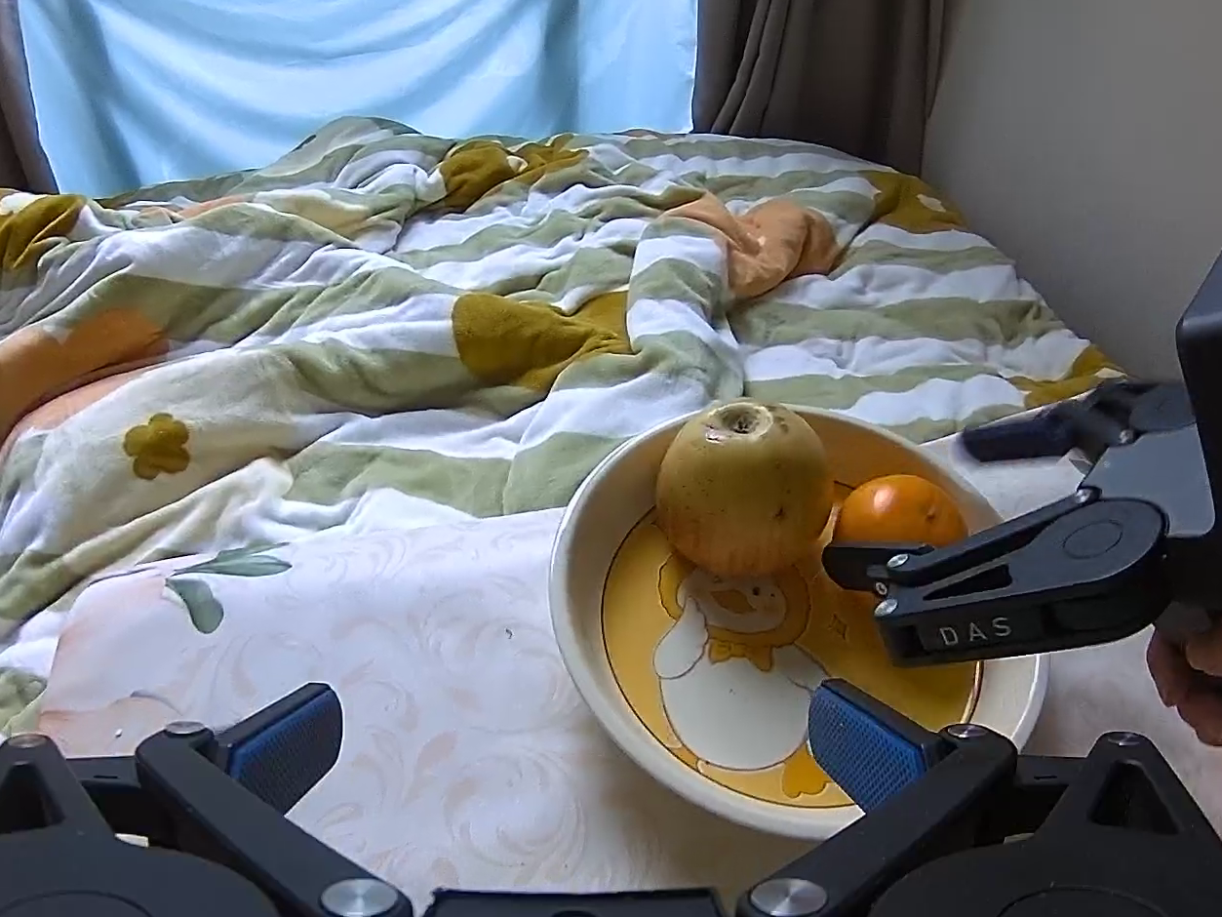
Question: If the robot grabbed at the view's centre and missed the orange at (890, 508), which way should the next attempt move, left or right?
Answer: Right

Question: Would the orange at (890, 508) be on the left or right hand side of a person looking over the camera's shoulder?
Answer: Right

